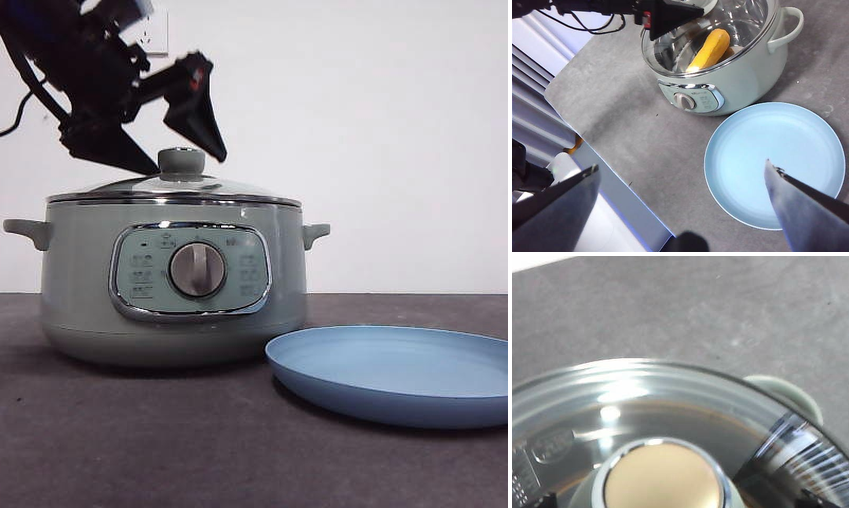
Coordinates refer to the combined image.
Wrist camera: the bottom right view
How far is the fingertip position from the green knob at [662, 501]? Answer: around 0.5 in
